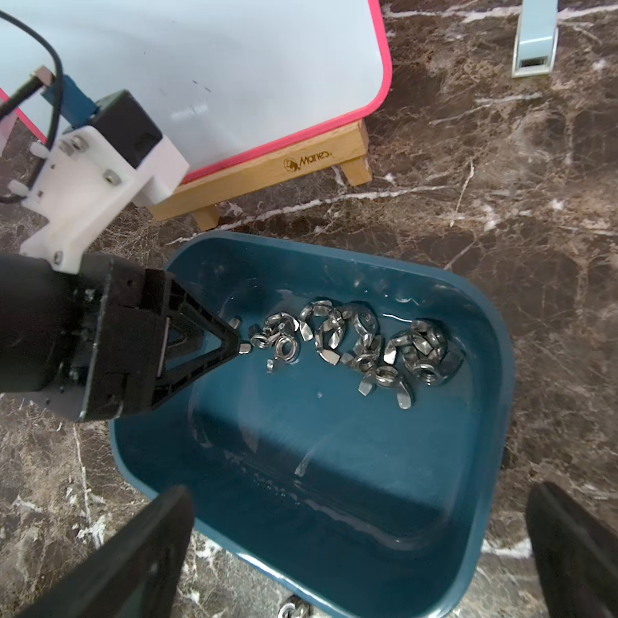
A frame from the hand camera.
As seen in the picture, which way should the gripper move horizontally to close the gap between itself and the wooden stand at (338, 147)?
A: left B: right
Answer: A
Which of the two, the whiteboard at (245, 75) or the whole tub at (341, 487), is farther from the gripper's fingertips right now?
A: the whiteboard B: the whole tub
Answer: A
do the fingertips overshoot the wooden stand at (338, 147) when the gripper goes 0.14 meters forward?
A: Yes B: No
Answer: B
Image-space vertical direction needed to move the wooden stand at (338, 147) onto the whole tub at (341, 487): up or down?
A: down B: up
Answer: A
